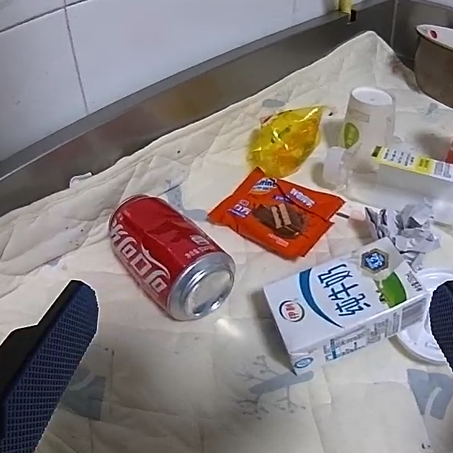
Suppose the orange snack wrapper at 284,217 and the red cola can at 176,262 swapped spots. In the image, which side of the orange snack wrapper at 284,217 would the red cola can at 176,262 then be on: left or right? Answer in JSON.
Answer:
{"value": "right"}
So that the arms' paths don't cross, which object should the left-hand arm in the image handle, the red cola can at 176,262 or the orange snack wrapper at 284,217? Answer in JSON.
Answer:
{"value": "the red cola can"}
